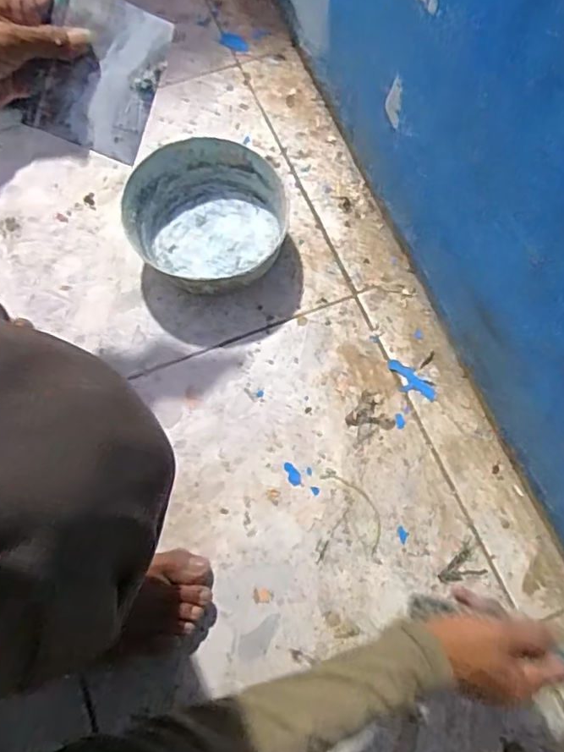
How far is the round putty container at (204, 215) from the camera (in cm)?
66.1
